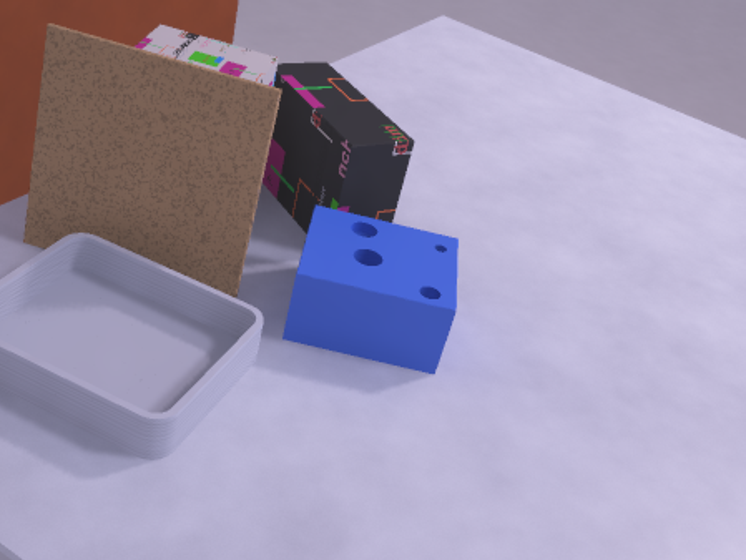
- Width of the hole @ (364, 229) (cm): 1.7
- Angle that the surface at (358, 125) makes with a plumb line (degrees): 90
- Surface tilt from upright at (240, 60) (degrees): 90
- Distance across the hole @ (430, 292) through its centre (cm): 1.2
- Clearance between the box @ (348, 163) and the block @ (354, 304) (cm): 1.7
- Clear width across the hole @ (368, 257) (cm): 1.7
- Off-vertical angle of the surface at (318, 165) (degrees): 0
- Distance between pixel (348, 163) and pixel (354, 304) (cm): 10.5
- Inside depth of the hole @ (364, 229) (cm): 0.7
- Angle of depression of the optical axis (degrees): 33
